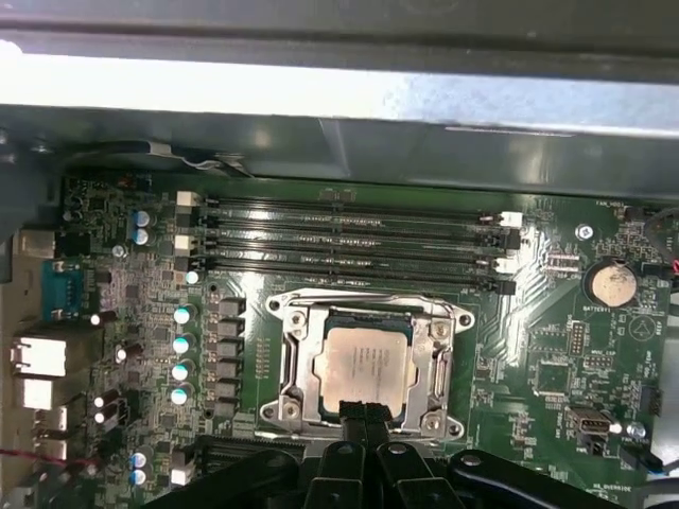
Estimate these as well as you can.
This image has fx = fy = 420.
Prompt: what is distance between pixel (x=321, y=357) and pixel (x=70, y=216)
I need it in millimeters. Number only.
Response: 147

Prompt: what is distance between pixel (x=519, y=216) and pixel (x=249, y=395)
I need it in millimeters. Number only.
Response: 159

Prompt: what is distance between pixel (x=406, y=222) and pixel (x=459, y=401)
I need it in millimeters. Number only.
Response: 94

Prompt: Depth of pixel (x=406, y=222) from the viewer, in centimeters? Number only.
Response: 20.5

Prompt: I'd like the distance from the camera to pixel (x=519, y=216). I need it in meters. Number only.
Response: 0.187

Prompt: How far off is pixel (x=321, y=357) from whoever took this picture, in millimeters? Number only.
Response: 208

